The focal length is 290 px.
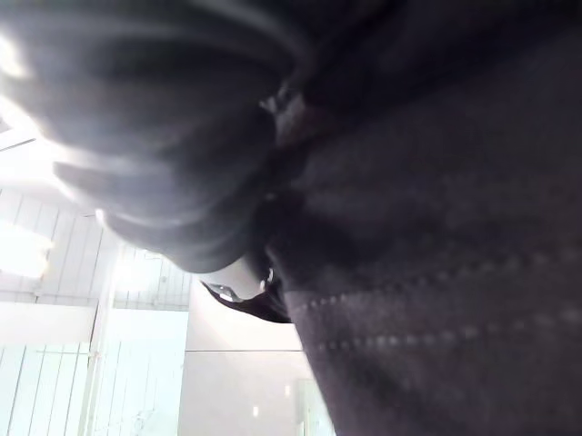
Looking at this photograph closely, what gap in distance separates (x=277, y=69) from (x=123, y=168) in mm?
39

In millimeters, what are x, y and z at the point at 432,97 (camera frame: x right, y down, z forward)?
(34, -30, 64)

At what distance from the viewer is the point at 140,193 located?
69 millimetres

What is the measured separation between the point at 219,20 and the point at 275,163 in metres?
0.044

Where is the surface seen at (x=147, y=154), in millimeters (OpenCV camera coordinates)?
(-27, -16, 60)

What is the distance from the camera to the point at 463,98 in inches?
2.38

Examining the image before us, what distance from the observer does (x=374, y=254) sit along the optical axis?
69mm

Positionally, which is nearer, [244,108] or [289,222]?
[244,108]

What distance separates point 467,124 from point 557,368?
0.048 m

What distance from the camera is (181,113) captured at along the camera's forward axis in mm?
56

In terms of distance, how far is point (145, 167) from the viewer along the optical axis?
2.46 inches

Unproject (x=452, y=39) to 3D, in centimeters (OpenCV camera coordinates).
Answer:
(3.7, -4.1, 6.0)

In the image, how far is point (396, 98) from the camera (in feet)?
0.226

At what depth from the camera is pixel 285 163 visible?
8.7 centimetres

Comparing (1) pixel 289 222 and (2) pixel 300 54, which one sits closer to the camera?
(2) pixel 300 54

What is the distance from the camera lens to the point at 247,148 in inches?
2.79

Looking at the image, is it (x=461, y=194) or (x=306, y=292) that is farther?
(x=306, y=292)

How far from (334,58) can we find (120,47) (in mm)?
47

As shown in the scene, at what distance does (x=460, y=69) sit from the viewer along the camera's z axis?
6.2 centimetres

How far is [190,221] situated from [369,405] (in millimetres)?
66

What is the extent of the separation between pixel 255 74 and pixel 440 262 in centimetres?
5.4
